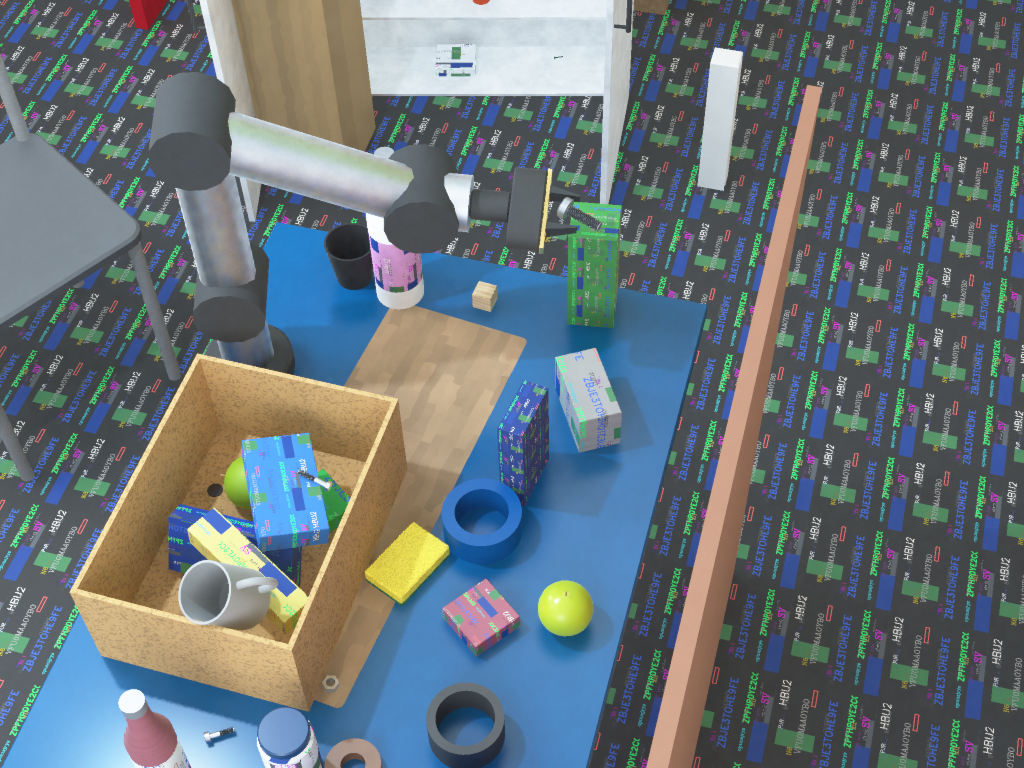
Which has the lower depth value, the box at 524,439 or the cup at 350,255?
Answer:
Looks like the box.
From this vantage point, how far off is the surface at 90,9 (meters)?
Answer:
Maybe 4.15 m.
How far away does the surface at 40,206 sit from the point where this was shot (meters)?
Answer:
The depth is 3.06 m.
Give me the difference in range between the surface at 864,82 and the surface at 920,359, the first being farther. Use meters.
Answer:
I'd say 0.55 m.
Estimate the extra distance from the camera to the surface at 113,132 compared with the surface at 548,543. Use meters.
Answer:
My estimate is 1.70 m.
